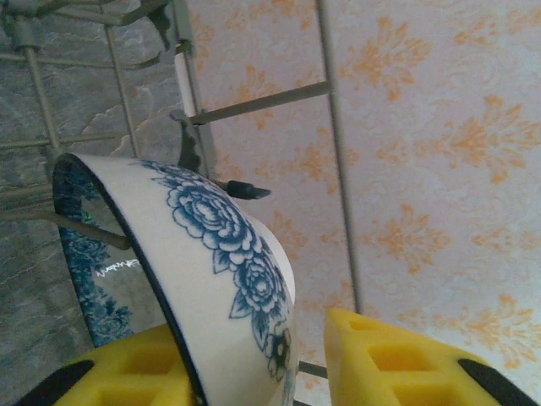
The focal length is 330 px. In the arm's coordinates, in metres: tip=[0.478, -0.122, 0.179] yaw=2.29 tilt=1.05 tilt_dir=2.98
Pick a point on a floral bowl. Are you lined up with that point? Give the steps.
Floral bowl: at (204, 255)
Going straight down, the gripper lands at: (106, 294)
Error right in the image ≈ -0.031 m, ignoring height (the point only appears right of the landing spot because of the viewpoint)
Error up in the image ≈ 0.019 m
Image right, in the arm's axes = (cos(yaw), sin(yaw)) = (cos(2.29), sin(2.29)) = (-0.659, 0.752)
Image up, in the arm's axes = (-sin(yaw), cos(yaw)) = (-0.752, -0.659)
Move = error right × image right + error up × image up = -0.031 × (-0.659, 0.752) + 0.019 × (-0.752, -0.659) = (0.006, -0.036) m
New position = tip + move = (0.478, -0.122) + (0.006, -0.036) = (0.484, -0.158) m
Length of the move = √(0.006² + (-0.036)²) = 0.036 m
Lined up (within 0.02 m)? 0.036 ≥ 0.02, so no
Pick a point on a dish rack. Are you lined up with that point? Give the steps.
Dish rack: at (167, 14)
Going straight down, the gripper lands at: (106, 294)
Error right in the image ≈ 0.013 m
Error up in the image ≈ 0.140 m
Image right, in the arm's axes = (cos(yaw), sin(yaw)) = (cos(2.29), sin(2.29)) = (-0.659, 0.752)
Image up, in the arm's axes = (-sin(yaw), cos(yaw)) = (-0.752, -0.659)
Move = error right × image right + error up × image up = 0.013 × (-0.659, 0.752) + 0.140 × (-0.752, -0.659) = (-0.114, -0.082) m
New position = tip + move = (0.478, -0.122) + (-0.114, -0.082) = (0.364, -0.204) m
Length of the move = √((-0.114)² + (-0.082)²) = 0.140 m
Lined up (within 0.02 m)? 0.140 ≥ 0.02, so no
